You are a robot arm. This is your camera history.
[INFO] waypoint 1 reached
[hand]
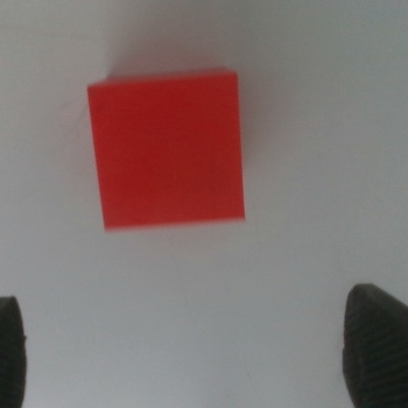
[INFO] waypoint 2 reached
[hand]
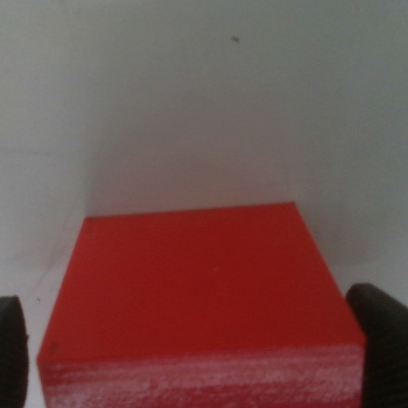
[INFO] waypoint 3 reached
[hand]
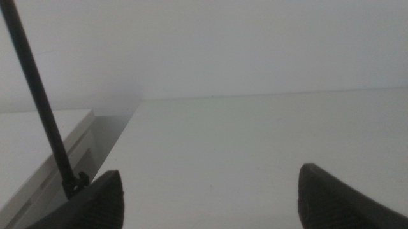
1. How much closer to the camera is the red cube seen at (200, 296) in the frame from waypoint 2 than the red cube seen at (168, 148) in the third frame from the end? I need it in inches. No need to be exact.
3 inches
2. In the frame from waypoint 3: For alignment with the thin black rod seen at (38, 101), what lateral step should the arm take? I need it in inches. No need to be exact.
Left 9 inches
